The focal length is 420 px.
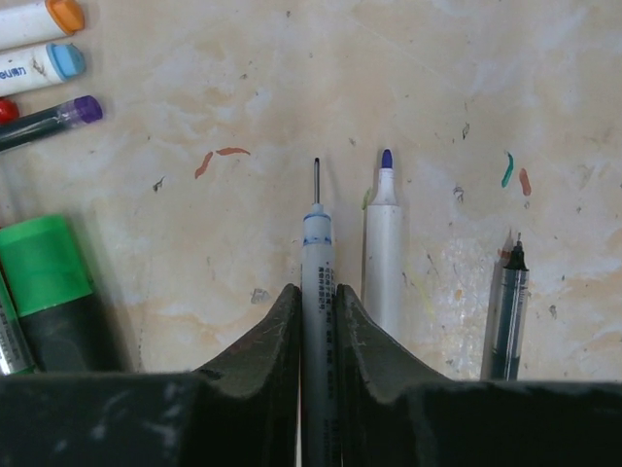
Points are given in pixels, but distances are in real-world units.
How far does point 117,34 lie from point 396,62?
0.108 metres

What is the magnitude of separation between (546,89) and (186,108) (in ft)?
0.446

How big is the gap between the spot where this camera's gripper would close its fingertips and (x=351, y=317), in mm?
40

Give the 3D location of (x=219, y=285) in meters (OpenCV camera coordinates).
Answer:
(-0.035, 0.020, 0.164)

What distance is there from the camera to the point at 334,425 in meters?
0.114

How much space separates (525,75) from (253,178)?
0.357 feet

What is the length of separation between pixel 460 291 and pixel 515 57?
0.293ft

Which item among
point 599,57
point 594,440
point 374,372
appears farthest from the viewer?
point 599,57

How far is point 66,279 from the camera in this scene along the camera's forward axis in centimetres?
15.6

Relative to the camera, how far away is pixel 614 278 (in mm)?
150

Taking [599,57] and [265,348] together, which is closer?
[265,348]

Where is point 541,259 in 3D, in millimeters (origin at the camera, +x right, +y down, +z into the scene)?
(87, 10, 152)

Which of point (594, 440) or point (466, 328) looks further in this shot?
point (466, 328)

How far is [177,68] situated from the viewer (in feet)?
0.537

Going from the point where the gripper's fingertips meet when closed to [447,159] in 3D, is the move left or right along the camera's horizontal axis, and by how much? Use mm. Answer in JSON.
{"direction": "right", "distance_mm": 47}

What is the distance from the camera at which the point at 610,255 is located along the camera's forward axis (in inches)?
5.89

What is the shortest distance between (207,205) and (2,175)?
83mm

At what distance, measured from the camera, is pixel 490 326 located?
154 mm

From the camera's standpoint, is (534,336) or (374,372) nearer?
(374,372)

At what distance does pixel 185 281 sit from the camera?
165 mm

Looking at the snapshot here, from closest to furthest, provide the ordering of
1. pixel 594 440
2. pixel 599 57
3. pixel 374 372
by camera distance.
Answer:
pixel 594 440
pixel 374 372
pixel 599 57

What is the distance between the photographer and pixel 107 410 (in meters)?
0.033

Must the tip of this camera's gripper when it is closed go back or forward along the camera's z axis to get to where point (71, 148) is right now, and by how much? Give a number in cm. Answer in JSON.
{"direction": "forward", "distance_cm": 1.9}

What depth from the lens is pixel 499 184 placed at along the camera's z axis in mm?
153

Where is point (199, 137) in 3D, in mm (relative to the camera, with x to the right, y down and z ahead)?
(-42, -37, 164)

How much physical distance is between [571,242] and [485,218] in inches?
1.32

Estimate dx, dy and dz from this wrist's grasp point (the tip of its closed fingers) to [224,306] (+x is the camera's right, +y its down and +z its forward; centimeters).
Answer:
(-3.8, 0.7, 1.5)
